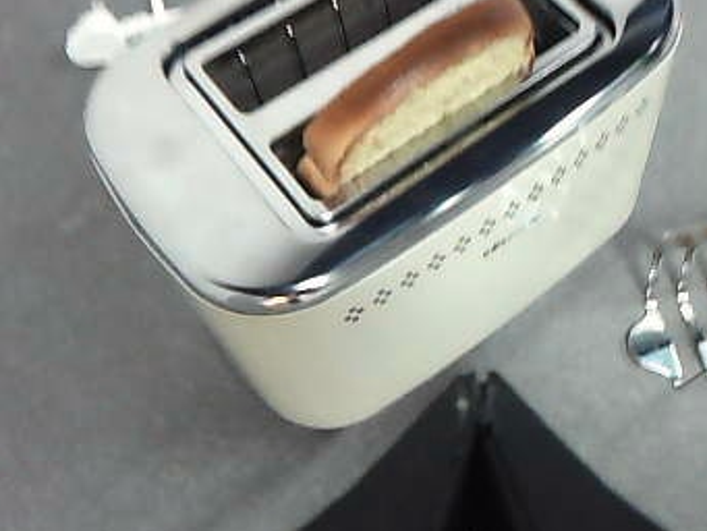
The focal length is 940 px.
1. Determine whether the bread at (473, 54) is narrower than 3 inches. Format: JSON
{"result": true}
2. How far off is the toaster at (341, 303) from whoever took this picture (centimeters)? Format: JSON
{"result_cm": 36.1}
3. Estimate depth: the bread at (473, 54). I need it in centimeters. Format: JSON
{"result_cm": 36.6}
